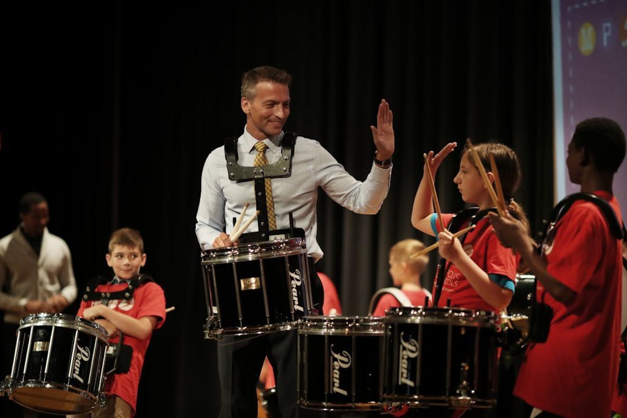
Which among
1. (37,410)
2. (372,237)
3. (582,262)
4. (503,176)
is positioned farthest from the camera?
(372,237)

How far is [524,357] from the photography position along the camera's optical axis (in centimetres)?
531

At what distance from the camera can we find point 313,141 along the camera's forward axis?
722 cm

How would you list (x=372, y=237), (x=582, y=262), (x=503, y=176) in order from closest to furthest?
(x=582, y=262), (x=503, y=176), (x=372, y=237)

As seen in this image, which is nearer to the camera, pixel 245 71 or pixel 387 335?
pixel 387 335

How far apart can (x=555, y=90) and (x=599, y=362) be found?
5.82 metres

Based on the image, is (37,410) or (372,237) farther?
(372,237)

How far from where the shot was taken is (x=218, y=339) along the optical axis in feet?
20.6

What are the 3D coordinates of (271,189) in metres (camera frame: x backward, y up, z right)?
(-6.89, 0.09, -0.18)

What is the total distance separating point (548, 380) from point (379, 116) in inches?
81.1

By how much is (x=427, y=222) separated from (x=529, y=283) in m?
0.54

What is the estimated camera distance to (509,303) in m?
6.42

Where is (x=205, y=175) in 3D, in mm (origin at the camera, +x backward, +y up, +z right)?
(-7289, 155, -495)

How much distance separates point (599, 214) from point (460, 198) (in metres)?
6.60

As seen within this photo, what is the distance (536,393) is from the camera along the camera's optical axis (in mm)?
4945

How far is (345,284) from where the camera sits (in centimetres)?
1214

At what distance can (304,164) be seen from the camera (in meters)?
7.05

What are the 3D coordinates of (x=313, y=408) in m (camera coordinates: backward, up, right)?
(-5.94, -0.75, 0.00)

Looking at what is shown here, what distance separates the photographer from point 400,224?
473 inches

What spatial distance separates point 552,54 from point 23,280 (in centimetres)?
429

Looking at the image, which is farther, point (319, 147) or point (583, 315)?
point (319, 147)

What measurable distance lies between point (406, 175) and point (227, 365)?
539 cm

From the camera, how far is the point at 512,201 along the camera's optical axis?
6.23 meters
